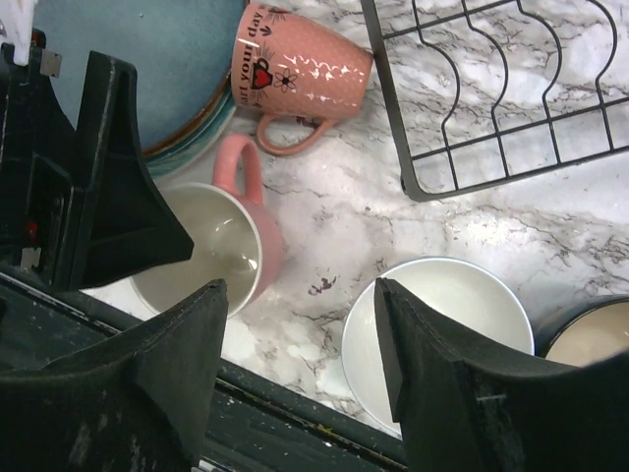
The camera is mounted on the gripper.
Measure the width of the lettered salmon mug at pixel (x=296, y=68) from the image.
To fit around the lettered salmon mug at pixel (x=296, y=68), the fingers should spread 0.088 meters.
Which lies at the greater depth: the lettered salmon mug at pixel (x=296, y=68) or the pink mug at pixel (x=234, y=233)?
From the camera's viewpoint, the farther of the lettered salmon mug at pixel (x=296, y=68) and the pink mug at pixel (x=234, y=233) is the pink mug.
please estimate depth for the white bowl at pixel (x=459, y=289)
The white bowl at pixel (x=459, y=289) appears at a camera distance of 0.279 meters.
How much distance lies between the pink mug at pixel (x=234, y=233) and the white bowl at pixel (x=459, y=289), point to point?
The straight-line distance between the pink mug at pixel (x=234, y=233) and the white bowl at pixel (x=459, y=289) is 0.179 meters.
